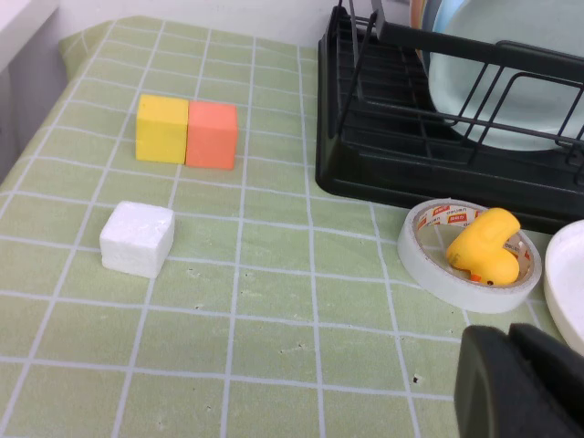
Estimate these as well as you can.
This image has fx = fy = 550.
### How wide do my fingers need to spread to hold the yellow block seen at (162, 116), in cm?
My estimate is 3.7 centimetres.

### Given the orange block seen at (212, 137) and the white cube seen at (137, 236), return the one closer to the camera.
The white cube, I think.

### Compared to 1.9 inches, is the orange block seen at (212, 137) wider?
No

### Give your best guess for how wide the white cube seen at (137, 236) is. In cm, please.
4.2 centimetres or so.

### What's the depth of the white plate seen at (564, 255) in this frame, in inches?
That's 16.4 inches.

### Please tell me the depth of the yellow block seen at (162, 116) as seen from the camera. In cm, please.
It's 41.4 centimetres away.

